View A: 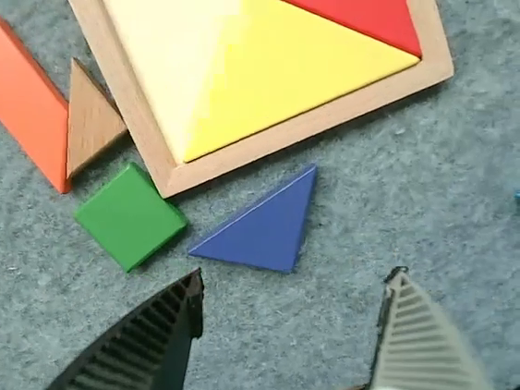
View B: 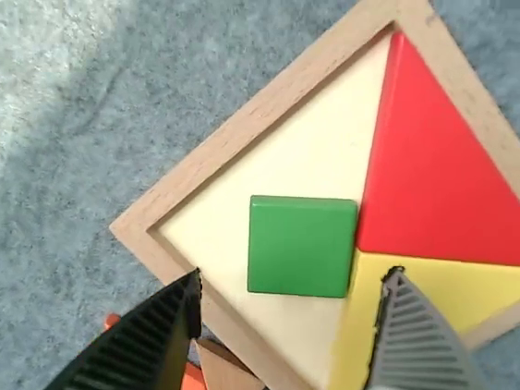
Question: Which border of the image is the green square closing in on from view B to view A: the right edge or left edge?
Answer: left edge

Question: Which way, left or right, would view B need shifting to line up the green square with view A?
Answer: left

